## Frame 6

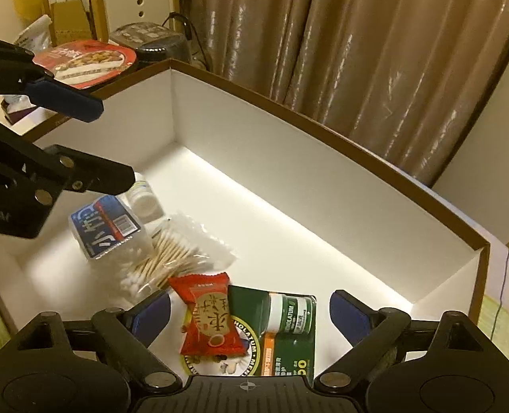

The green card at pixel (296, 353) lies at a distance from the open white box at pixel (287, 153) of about 0.168 m.
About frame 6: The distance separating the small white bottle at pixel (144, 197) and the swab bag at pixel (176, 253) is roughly 0.069 m.
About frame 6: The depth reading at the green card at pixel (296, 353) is 0.218 m.
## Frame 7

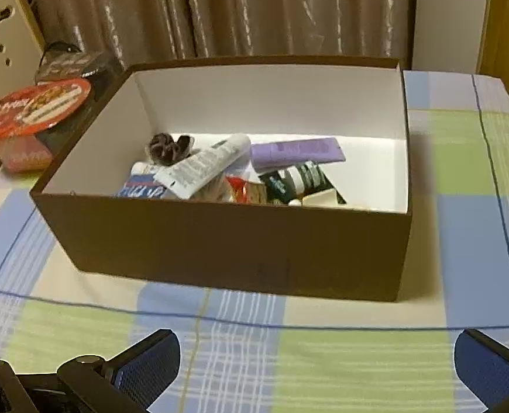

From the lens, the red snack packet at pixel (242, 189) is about 0.449 m away.
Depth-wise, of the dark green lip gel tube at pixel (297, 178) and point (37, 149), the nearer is the dark green lip gel tube at pixel (297, 178).
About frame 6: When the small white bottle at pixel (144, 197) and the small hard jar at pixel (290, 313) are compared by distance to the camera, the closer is the small hard jar.
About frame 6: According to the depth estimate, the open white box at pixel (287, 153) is 0.255 m from the camera.
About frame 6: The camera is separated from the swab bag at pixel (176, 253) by 0.246 m.
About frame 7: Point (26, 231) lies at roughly 0.517 m from the camera.
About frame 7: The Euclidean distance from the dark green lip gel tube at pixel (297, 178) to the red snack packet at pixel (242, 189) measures 0.062 m.
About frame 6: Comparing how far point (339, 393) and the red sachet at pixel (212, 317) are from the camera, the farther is the red sachet at pixel (212, 317).
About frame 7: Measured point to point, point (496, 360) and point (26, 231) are 0.558 m apart.
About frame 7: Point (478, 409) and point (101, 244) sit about 0.363 m from each other.
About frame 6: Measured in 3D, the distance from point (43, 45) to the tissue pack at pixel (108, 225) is 1.026 m.
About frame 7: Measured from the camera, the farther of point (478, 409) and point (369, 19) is point (369, 19).
